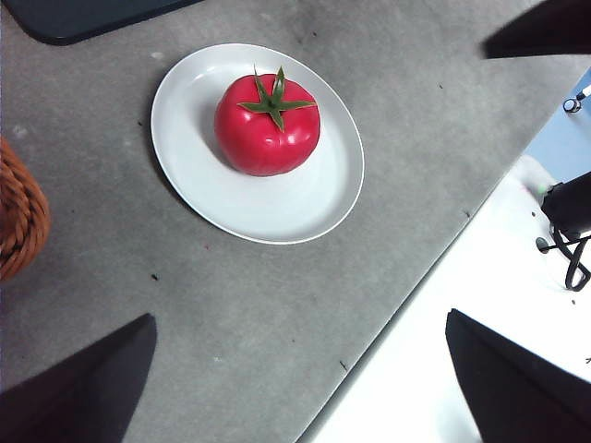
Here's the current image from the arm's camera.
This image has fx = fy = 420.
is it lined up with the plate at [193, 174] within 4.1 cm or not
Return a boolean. false
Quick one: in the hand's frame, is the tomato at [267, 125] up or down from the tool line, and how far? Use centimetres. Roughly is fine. up 3 cm
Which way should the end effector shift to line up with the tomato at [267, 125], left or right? left
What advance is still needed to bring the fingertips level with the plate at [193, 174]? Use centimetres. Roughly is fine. 21 cm
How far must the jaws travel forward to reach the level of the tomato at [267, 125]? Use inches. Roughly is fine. 8 in
